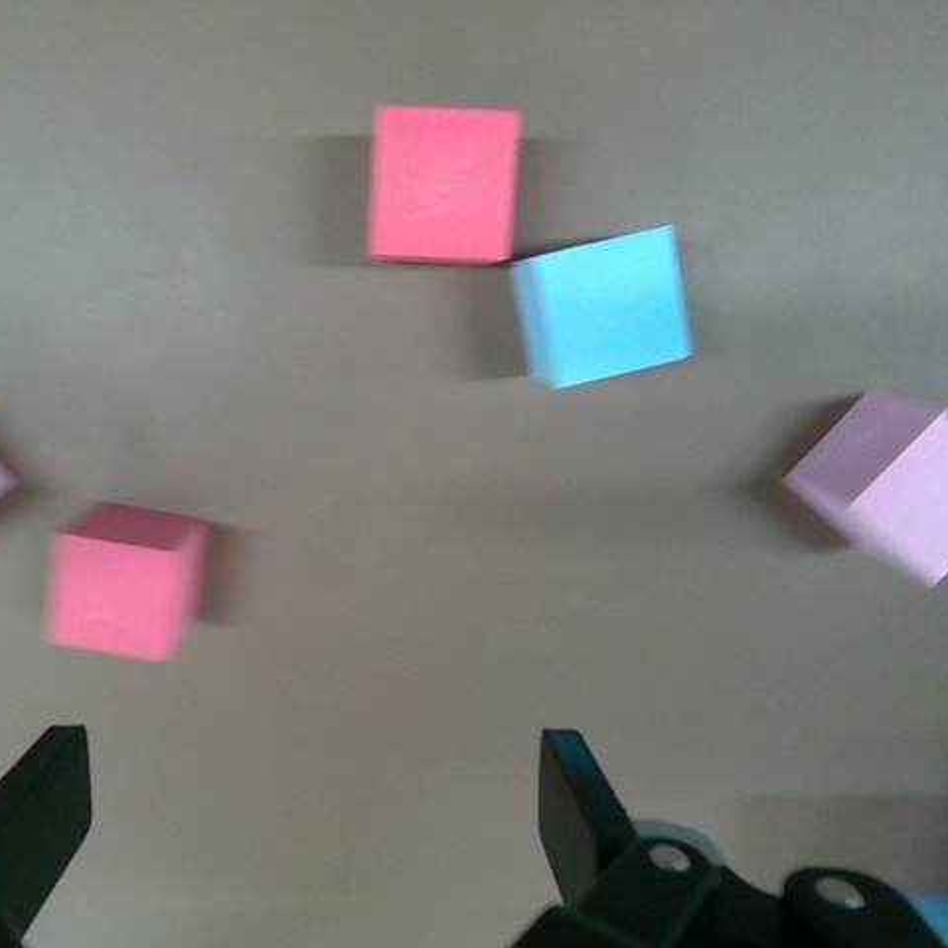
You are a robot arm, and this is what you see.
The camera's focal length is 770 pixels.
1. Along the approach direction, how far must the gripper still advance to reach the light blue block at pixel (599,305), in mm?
186 mm
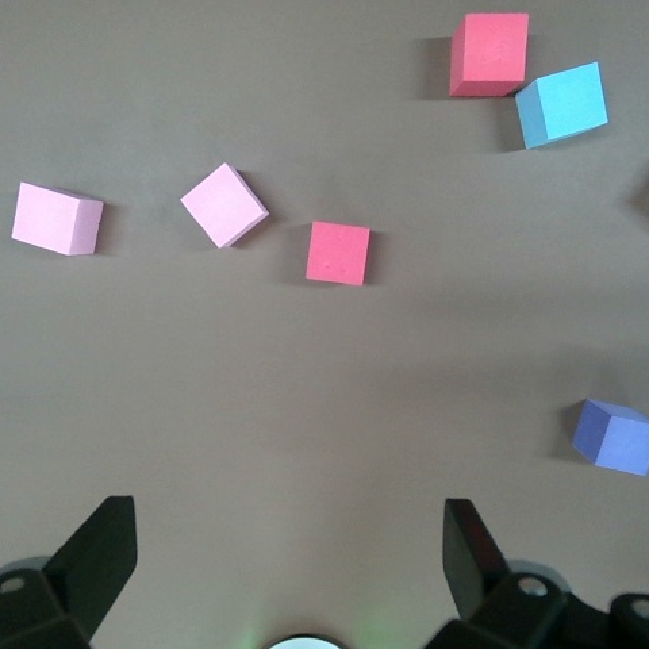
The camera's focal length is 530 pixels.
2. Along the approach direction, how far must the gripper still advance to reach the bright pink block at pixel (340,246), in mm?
390 mm
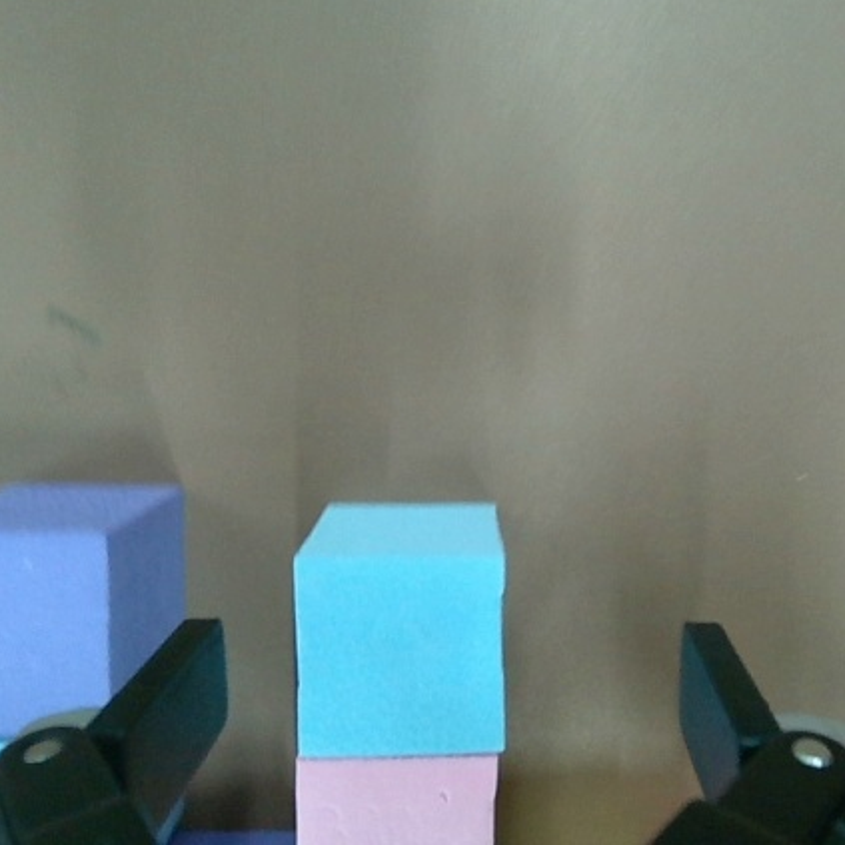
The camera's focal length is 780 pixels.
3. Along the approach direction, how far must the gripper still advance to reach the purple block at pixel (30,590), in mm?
46 mm
